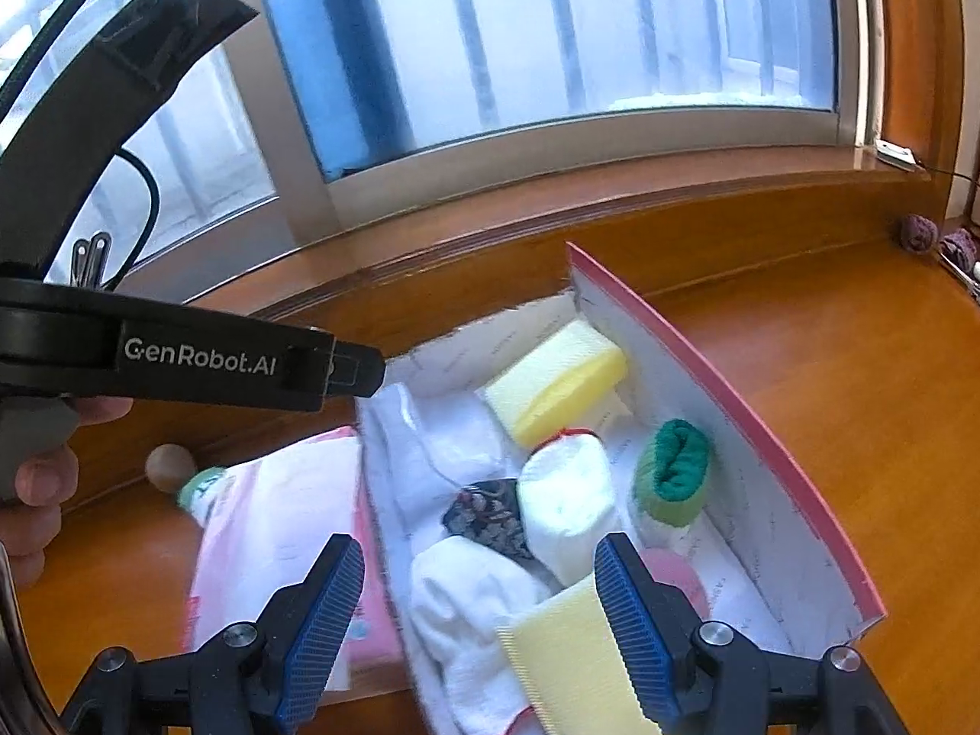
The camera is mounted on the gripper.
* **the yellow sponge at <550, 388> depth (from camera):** 0.282 meters.
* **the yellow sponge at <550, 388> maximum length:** 0.085 meters.
